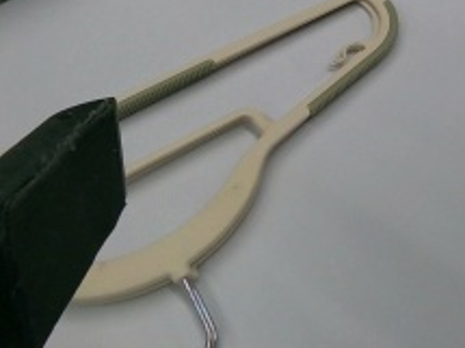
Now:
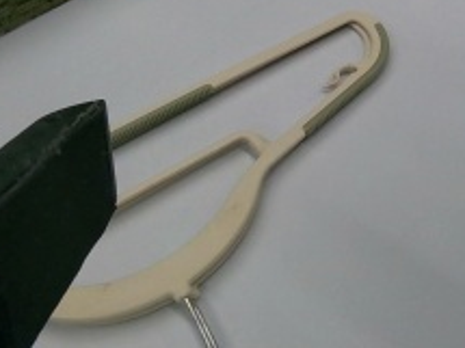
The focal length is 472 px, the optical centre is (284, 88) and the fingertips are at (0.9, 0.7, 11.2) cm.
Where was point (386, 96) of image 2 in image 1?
[394, 76]
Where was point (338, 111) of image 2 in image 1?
[344, 90]
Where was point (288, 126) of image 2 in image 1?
[293, 104]
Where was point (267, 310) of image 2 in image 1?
[266, 293]
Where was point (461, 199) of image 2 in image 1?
out of view
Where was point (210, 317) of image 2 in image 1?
[209, 299]
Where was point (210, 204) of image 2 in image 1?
[211, 183]
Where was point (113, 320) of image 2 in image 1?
[110, 300]
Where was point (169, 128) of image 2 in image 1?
[170, 103]
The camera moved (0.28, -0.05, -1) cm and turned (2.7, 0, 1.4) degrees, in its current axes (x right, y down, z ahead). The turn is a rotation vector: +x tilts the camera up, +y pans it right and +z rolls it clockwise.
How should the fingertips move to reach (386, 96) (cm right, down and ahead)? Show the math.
Same point in image 1: (394, 76)
Lens distortion: small
Corrected for the turn = (394, 76) rotated by (-2.7, 0, -1.4) degrees = (394, 96)
Shift in x = 394 - 386 = 8 px, too small to triangulate
Depth ≈ 30.3 cm
Right of the camera = (x - centre x) × depth / focal length = (386 - 284) × 30.3 / 472 = 6.5 cm
Down from the camera = (y - centre y) × depth / focal length = (96 - 88) × 30.3 / 472 = 0.5 cm
From the fingertips = (right, down, depth) - fingertips = (6.5, 0.5, 30.3) - (0.9, 0.7, 11.2) = (5.6, -0.2, 19.1) cm
Between the fingers? no
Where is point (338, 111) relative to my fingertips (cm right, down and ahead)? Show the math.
Same point in image 1: (344, 90)
Lens distortion: small
Corrected for the turn = (344, 90) rotated by (-2.7, 0, -1.4) degrees = (344, 111)
Shift in x = 344 - 338 = 6 px, too small to triangulate
Depth ≈ 29.8 cm
Right of the camera = (x - centre x) × depth / focal length = (338 - 284) × 29.8 / 472 = 3.4 cm
Down from the camera = (y - centre y) × depth / focal length = (111 - 88) × 29.8 / 472 = 1.5 cm
From the fingertips = (right, down, depth) - fingertips = (3.4, 1.5, 29.8) - (0.9, 0.7, 11.2) = (2.5, 0.8, 18.6) cm
Between the fingers? no
